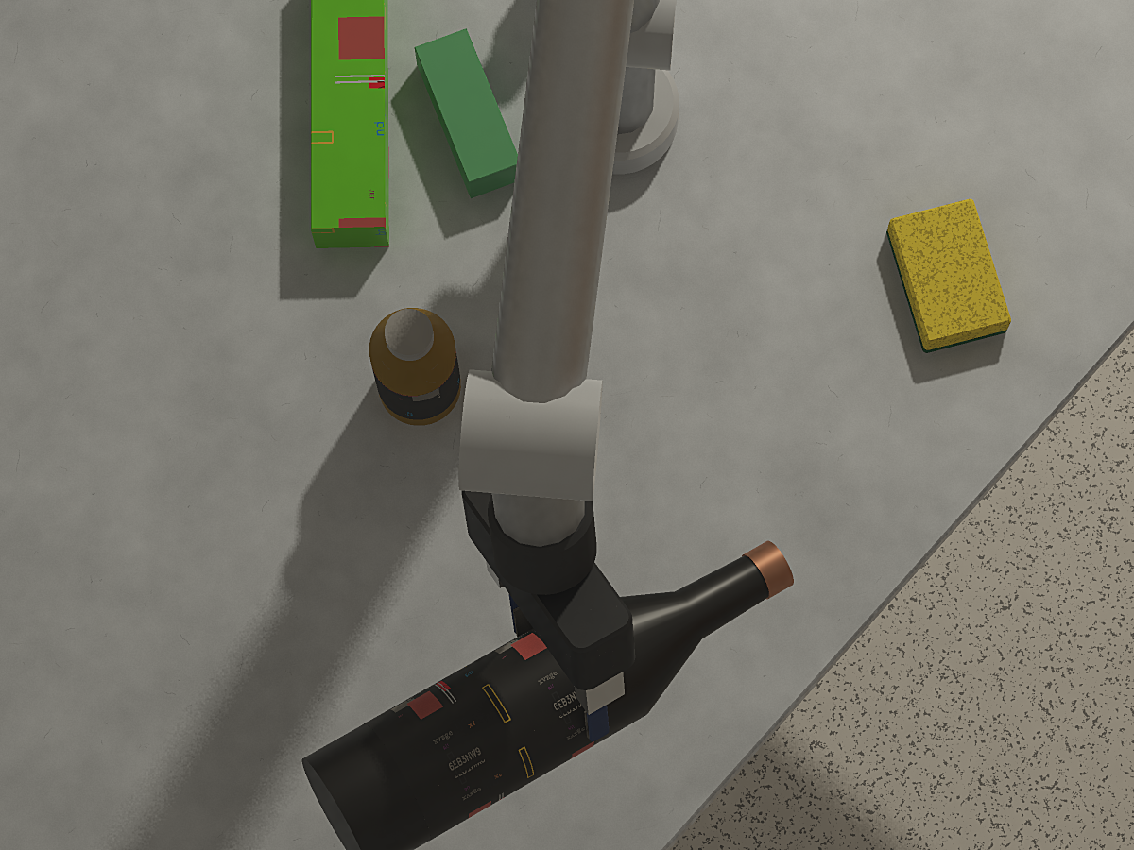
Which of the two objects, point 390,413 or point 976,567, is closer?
point 390,413

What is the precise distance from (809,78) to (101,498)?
551 mm

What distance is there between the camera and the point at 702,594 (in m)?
1.752

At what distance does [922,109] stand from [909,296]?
0.452ft

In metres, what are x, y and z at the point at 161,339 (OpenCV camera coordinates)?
(-0.269, -0.057, 1.997)

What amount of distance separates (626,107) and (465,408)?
51.2 centimetres

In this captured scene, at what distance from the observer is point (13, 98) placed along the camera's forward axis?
6.699ft

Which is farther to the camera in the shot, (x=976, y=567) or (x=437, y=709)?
(x=976, y=567)

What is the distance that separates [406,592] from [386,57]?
0.366 metres

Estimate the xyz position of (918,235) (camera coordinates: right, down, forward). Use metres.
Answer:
(0.231, -0.125, 1.986)

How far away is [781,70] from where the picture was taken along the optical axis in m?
2.043

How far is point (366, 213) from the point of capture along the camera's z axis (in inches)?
77.80

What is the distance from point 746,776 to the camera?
2.658 meters

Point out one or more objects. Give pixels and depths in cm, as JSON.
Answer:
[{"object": "sponge", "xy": [948, 276], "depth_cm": 197.9}]

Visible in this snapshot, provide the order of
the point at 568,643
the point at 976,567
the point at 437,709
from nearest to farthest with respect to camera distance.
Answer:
1. the point at 568,643
2. the point at 437,709
3. the point at 976,567

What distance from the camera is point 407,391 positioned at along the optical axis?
190.0cm

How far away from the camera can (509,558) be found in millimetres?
1572

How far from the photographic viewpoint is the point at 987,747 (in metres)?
2.663
